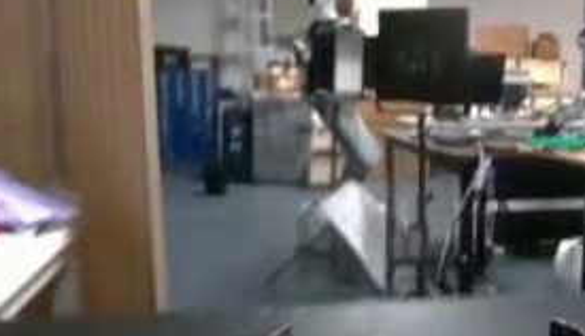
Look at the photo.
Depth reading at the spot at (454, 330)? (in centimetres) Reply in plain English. The z-distance from the camera to the spot at (454, 330) is 59 centimetres.
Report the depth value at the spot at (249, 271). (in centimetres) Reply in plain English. The spot at (249, 271) appears at a camera distance of 374 centimetres.
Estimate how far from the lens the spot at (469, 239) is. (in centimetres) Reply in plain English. The depth of the spot at (469, 239) is 235 centimetres.
